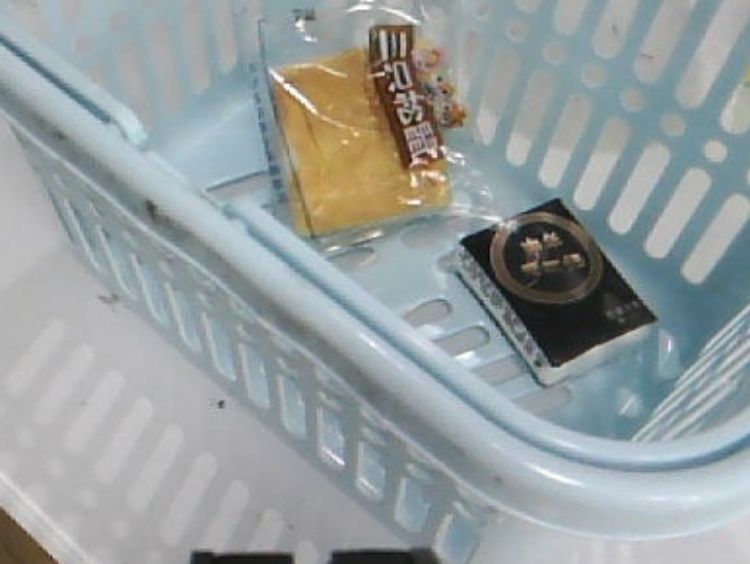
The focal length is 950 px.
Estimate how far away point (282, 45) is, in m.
0.416
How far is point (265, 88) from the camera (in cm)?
41.8
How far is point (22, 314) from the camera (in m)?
0.438
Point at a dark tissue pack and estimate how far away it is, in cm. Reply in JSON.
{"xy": [537, 269], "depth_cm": 41.4}
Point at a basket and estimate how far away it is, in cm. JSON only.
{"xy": [714, 94], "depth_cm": 35.6}
